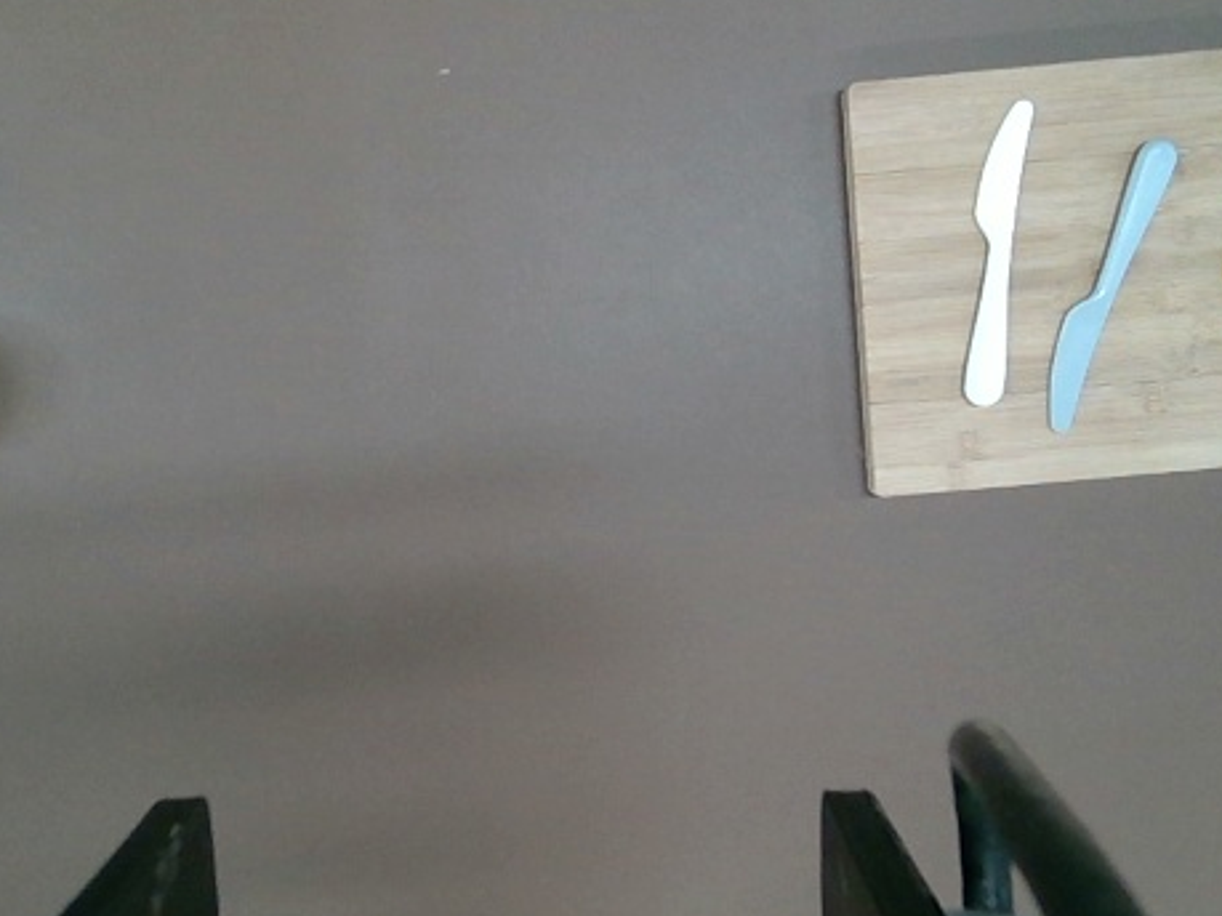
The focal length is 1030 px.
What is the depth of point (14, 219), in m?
0.608
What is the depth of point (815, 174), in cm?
59.8
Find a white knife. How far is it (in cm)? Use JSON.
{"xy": [999, 177], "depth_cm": 58.0}
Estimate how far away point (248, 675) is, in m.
0.630
